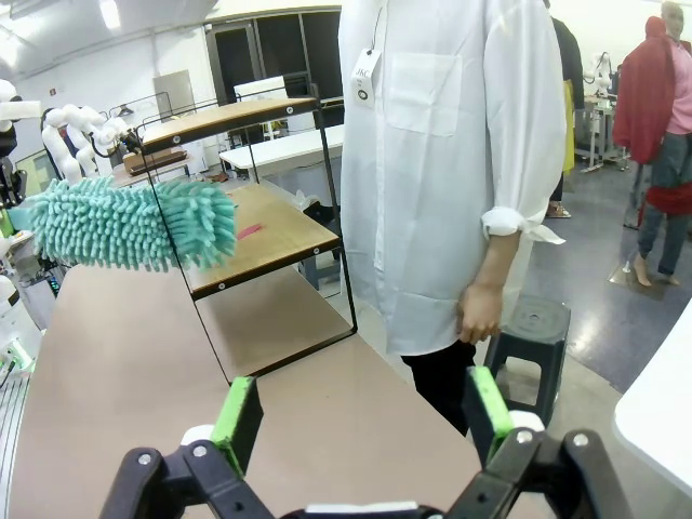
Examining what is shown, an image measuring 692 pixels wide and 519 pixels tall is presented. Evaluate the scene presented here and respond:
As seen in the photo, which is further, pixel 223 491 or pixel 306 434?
pixel 306 434

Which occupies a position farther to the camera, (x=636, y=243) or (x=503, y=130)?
(x=636, y=243)

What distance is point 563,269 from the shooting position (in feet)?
6.69

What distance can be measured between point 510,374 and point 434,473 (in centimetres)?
124.0

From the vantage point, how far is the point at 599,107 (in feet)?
10.91

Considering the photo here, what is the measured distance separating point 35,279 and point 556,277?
3.36 metres

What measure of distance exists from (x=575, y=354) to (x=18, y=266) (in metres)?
3.35

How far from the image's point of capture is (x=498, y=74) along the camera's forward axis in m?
0.48

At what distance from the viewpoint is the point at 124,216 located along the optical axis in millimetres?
384

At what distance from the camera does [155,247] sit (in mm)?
390

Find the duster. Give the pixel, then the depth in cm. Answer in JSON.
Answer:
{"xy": [131, 222], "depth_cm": 38.3}

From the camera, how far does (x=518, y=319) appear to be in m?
1.23

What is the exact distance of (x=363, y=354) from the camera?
545mm

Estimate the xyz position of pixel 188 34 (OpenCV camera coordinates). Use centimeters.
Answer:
(-254.0, -379.9, 510.8)

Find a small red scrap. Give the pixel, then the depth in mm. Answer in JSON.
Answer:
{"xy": [251, 229], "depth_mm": 583}

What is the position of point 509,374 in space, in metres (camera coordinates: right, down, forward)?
(0.663, 0.426, 1.440)

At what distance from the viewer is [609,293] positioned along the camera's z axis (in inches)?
69.10

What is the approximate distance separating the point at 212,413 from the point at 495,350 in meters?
1.03

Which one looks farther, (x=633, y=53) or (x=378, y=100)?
(x=633, y=53)

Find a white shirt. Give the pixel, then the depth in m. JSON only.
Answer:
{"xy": [454, 162], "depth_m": 0.586}

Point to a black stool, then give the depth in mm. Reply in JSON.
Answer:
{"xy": [535, 325], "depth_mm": 1178}
